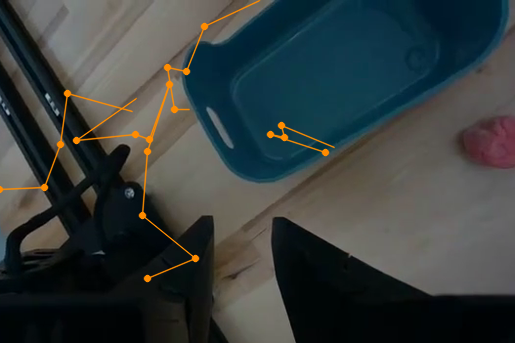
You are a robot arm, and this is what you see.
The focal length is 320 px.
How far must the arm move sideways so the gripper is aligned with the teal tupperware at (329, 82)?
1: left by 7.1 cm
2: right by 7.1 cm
2
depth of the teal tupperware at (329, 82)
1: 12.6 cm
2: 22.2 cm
2
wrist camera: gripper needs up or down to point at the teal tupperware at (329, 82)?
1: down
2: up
2
